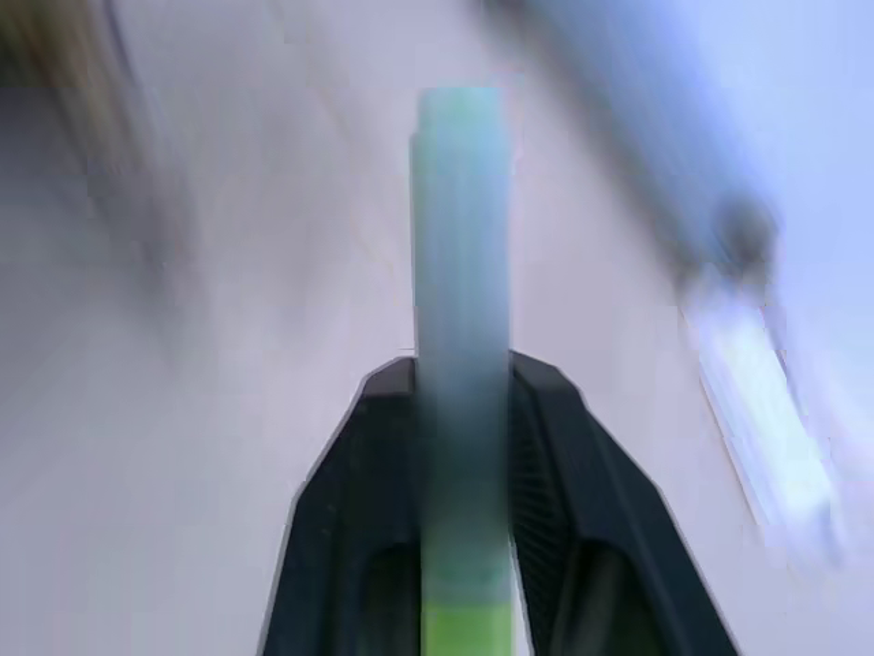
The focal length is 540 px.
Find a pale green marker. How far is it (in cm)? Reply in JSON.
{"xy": [459, 149], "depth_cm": 8.2}
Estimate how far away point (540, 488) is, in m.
0.07
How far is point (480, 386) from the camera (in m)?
0.08
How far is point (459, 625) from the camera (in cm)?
8.5
